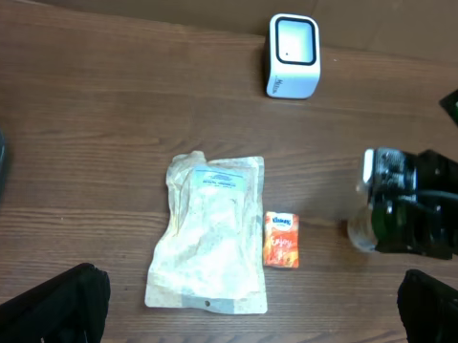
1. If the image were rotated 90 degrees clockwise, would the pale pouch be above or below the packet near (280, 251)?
Above
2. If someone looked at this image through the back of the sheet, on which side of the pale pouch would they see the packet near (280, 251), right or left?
Left
